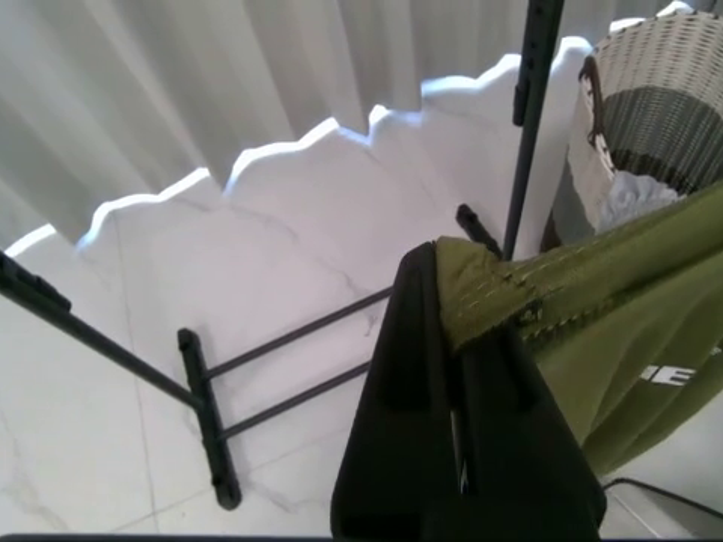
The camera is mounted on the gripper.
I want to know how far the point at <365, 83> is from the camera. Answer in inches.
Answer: 51.6 inches
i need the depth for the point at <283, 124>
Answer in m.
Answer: 1.368 meters
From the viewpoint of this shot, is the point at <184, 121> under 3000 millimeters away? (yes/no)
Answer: Yes
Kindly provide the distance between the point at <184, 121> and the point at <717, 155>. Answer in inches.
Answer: 46.0 inches
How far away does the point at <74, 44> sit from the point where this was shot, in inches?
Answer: 41.1 inches
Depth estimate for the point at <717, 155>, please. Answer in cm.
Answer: 88.8 centimeters
